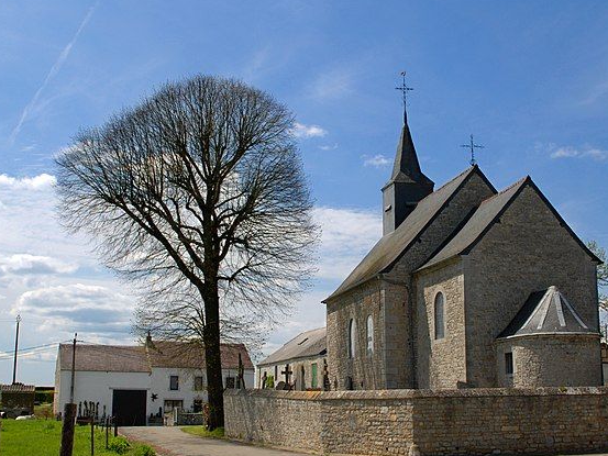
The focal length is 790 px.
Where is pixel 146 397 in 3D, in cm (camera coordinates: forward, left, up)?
(6066, 1194, -1287)

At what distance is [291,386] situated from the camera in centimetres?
3987

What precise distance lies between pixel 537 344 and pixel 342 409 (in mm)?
7043

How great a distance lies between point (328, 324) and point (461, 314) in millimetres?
13252

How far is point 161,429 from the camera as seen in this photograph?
1620 inches

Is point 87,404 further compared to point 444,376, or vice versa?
point 87,404

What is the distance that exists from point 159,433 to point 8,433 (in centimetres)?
1078

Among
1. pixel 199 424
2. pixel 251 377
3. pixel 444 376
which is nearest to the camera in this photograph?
pixel 444 376

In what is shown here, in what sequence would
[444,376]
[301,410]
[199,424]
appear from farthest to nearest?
[199,424] → [444,376] → [301,410]

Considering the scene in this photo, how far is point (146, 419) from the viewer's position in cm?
6021

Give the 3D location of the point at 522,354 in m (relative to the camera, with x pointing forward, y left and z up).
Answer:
(24.73, -6.87, -3.97)

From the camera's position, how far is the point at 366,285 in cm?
3317

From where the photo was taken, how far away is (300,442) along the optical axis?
23542 mm

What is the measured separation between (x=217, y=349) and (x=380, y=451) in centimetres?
1366

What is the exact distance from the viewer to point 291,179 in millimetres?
32934

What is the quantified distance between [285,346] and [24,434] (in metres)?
45.3

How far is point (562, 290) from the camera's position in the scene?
27.6 m

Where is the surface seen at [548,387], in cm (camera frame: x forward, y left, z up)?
(2247, -696, -455)

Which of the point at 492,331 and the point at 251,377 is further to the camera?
the point at 251,377

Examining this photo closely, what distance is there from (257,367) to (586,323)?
53218mm

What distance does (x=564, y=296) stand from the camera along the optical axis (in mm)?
27340

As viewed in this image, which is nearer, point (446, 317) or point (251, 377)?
point (446, 317)

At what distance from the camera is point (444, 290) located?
2833cm
